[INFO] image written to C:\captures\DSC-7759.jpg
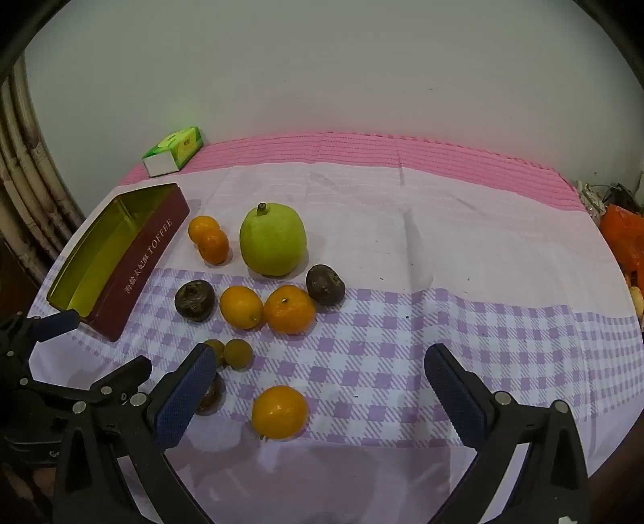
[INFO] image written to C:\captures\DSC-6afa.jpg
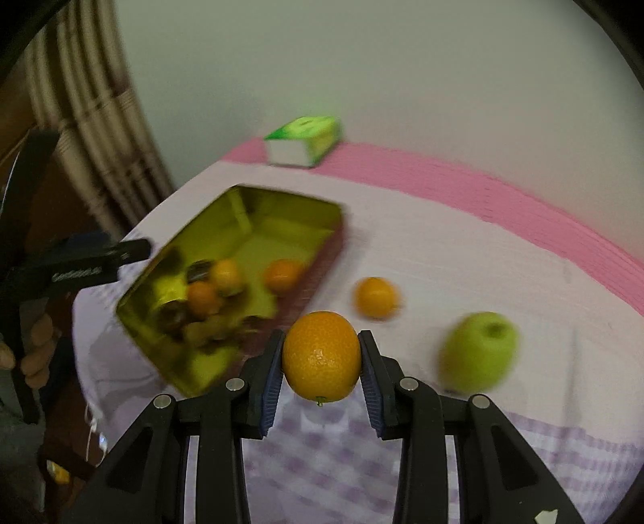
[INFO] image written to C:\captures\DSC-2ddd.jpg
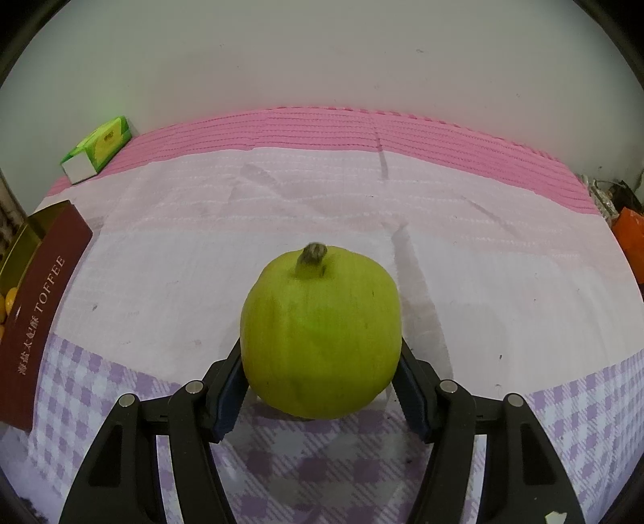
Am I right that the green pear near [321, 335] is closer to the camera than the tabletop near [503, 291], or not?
Yes.
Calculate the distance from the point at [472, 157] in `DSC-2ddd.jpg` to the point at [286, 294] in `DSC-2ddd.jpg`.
Best guess: 31.8 centimeters.
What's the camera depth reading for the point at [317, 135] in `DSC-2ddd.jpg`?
Looks like 26.3 centimeters.
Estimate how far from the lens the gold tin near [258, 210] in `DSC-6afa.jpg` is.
Close to 33.1 centimeters.
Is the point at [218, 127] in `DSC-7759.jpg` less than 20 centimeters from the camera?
No.
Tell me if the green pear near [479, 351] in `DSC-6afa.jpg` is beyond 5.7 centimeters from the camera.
Yes.
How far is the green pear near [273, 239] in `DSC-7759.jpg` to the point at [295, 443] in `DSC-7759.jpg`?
I get 16.3 centimeters.
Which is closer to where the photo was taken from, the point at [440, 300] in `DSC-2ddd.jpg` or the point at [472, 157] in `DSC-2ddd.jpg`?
Closer: the point at [440, 300] in `DSC-2ddd.jpg`
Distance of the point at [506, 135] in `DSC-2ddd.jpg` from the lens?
I'd say 29.9 centimeters.
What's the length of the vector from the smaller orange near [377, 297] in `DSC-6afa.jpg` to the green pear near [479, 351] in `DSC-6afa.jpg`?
Estimated: 9.6 centimeters.
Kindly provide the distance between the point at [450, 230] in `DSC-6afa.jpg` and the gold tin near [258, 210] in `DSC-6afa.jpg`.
approx 26.0 centimeters
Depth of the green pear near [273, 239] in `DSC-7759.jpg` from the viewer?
It's about 20.6 centimeters away.
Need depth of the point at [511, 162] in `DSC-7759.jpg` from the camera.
About 37.4 centimeters from the camera.
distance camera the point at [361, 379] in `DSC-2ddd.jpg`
Roughly 7.5 centimeters.
